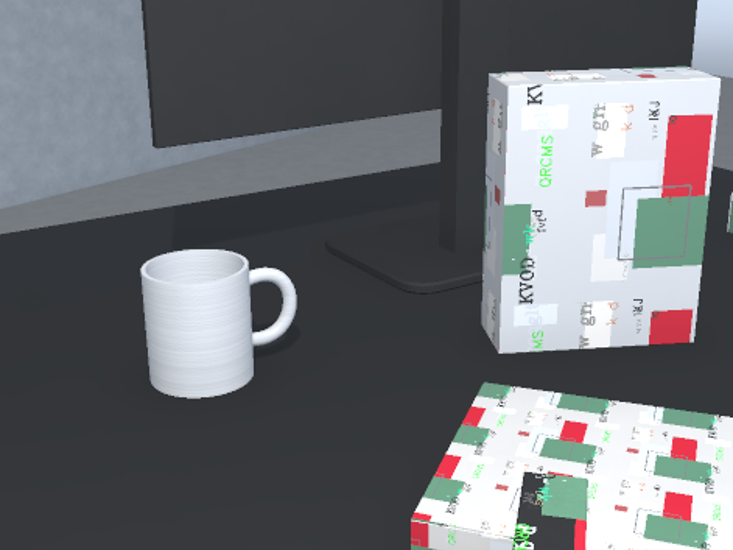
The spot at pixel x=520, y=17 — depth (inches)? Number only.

37.1

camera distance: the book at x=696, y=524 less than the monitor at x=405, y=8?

yes

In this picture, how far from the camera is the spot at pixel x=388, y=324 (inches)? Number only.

32.1

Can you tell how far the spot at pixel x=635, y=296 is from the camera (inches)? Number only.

29.8

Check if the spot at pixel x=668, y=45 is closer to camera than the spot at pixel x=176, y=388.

no

